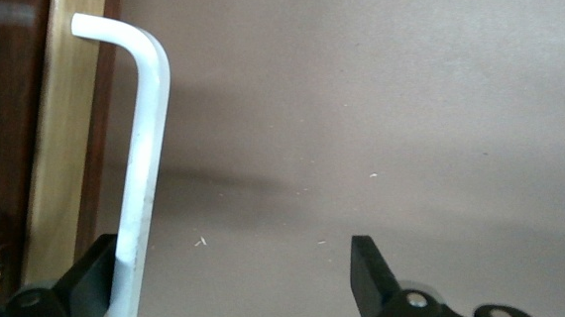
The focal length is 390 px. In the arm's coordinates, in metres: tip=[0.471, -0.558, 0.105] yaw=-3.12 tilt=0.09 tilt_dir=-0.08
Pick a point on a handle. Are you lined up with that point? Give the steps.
Handle: pixel (146, 147)
Where the gripper would land: (261, 182)
Error right in the image ≈ -0.024 m
Error up in the image ≈ 0.054 m
Image right, in the arm's axes = (cos(yaw), sin(yaw)) = (cos(-3.12), sin(-3.12)) = (-1.000, -0.022)
Image up, in the arm's axes = (-sin(yaw), cos(yaw)) = (0.022, -1.000)
Move = error right · image right + error up · image up = -0.024 · (-1.000, -0.022) + 0.054 · (0.022, -1.000) = (0.025, -0.053) m
New position = tip + move = (0.471, -0.558) + (0.025, -0.053) = (0.496, -0.611) m
Length of the move = √(0.025² + (-0.053)²) = 0.059 m
Lined up (within 0.02 m)? 0.059 ≥ 0.02, so no
